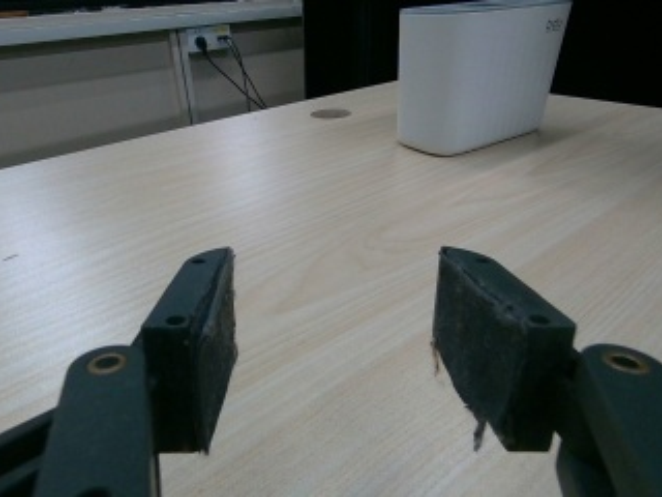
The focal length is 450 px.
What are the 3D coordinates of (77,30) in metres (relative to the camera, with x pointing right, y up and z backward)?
(-0.762, 0.657, -1.292)

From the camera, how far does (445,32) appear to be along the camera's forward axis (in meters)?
0.339

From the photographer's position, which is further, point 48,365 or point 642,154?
point 642,154

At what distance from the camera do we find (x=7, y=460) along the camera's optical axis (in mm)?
59

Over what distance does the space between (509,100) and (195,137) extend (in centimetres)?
30.4

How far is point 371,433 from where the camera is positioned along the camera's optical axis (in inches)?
6.10

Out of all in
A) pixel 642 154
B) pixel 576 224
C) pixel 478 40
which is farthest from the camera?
pixel 642 154

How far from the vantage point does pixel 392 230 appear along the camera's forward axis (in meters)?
0.281

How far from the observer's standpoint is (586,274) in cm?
23.8

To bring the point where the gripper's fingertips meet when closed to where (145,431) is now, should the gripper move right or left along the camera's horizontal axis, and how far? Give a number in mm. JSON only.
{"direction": "left", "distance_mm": 25}

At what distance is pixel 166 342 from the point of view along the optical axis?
0.069 metres

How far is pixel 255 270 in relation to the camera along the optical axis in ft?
0.798

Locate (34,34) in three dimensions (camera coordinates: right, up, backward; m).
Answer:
(-0.854, 0.617, -1.227)

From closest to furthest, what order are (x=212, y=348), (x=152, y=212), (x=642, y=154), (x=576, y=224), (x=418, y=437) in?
(x=212, y=348) → (x=418, y=437) → (x=576, y=224) → (x=152, y=212) → (x=642, y=154)

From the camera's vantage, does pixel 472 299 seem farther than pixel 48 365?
No

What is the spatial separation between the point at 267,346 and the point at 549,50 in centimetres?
36.2

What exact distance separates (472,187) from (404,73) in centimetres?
11.8

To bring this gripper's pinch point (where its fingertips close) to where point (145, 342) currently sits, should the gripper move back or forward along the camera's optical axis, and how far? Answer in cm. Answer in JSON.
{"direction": "back", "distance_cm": 4.5}

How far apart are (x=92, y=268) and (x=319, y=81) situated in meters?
1.357

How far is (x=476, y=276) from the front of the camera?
0.296ft

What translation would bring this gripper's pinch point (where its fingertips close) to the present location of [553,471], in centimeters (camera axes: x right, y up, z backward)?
(6.8, -6.2, -3.1)

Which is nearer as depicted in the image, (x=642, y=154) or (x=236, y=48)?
(x=642, y=154)

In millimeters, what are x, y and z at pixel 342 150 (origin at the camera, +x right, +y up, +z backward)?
(10, 91, -416)

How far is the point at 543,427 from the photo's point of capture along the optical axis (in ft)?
0.253

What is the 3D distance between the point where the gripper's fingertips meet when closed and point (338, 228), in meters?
0.170

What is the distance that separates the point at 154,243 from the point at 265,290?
0.090 m

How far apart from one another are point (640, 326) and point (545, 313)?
164mm
